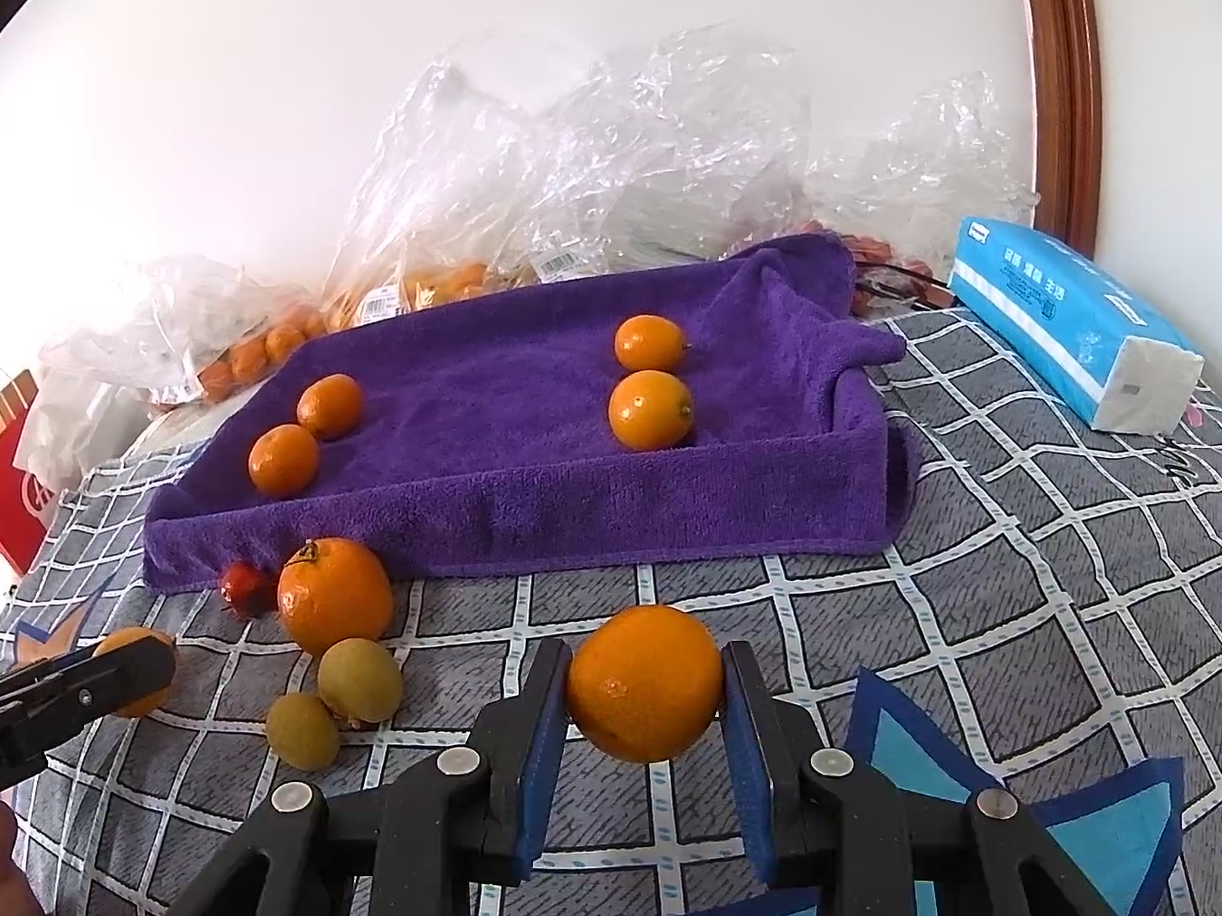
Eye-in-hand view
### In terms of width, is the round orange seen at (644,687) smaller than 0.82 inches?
No

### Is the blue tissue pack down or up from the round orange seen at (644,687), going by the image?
Up

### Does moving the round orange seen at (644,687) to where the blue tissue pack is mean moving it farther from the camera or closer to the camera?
Farther

